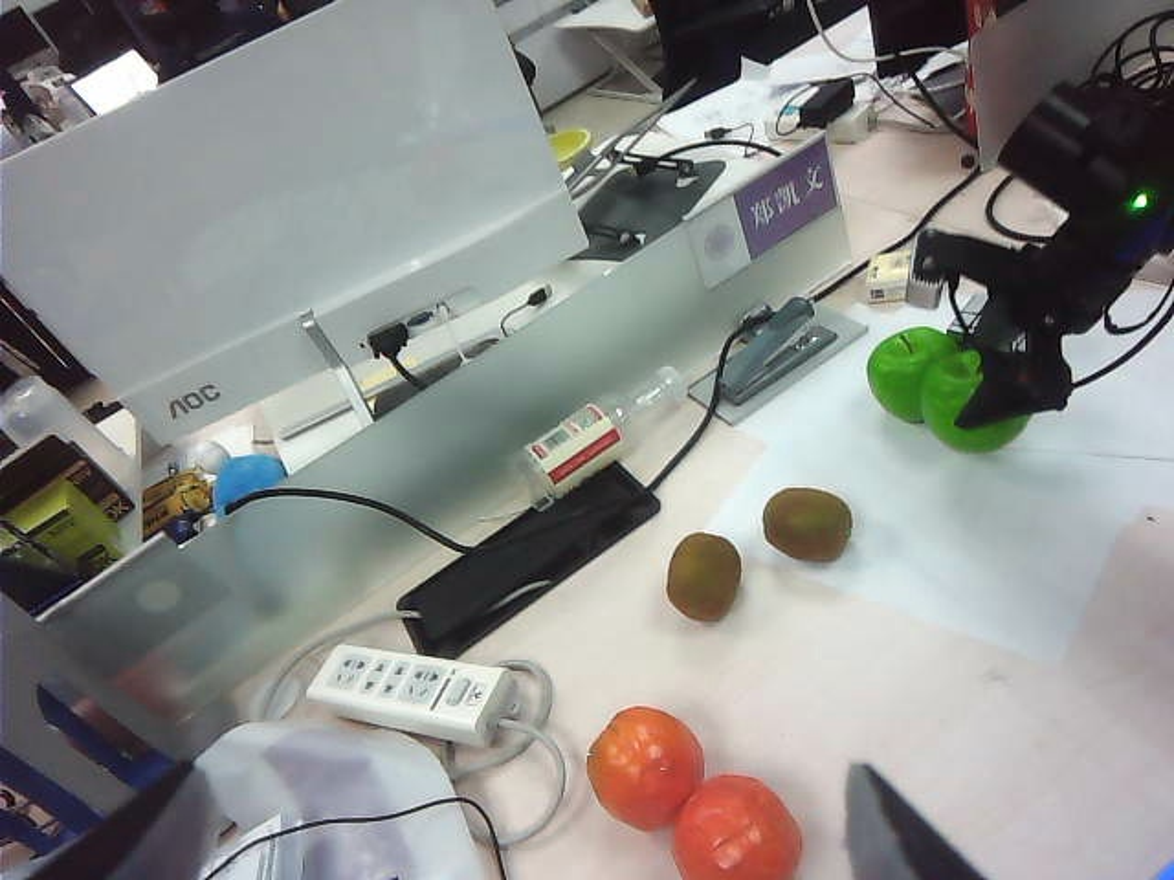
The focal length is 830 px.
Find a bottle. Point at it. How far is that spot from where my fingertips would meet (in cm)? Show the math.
Where the fingertips would meet: pixel (521, 775), depth ≈ 9.5 cm
Bottle: pixel (587, 442), depth ≈ 82.4 cm
Forward = object depth - fingertip depth = 82.4 - 9.5 = 72.9 cm
Right of the fingertips ≈ -0.5 cm
Down from the fingertips ≈ -3.7 cm
Distance = √(forward² + right² + down²) = √(72.9² + (-0.5)² + (-3.7)²) = 73.0 cm
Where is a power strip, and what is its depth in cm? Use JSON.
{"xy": [408, 688], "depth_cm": 69.2}
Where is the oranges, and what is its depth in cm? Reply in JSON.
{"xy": [642, 763], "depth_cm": 53.8}
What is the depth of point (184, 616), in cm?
77.2
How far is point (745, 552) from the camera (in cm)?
72.1
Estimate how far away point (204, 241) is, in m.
0.822
